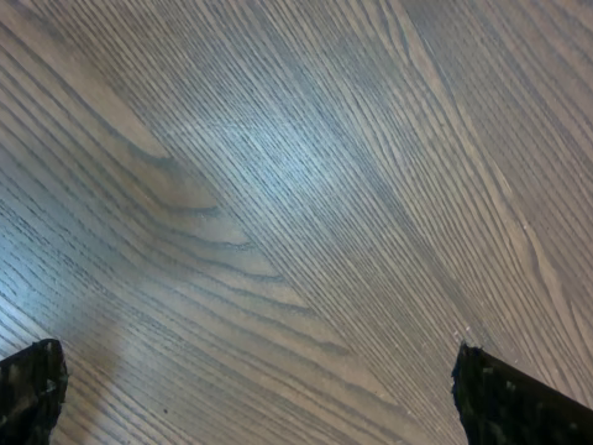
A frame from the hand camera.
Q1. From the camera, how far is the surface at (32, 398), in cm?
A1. 7.7

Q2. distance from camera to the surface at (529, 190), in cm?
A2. 30.5

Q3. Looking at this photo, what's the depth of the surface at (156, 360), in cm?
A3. 24.5

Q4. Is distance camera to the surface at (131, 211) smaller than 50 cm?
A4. Yes

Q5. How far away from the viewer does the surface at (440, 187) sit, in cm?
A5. 28.0

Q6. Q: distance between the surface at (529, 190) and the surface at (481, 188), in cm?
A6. 4.3

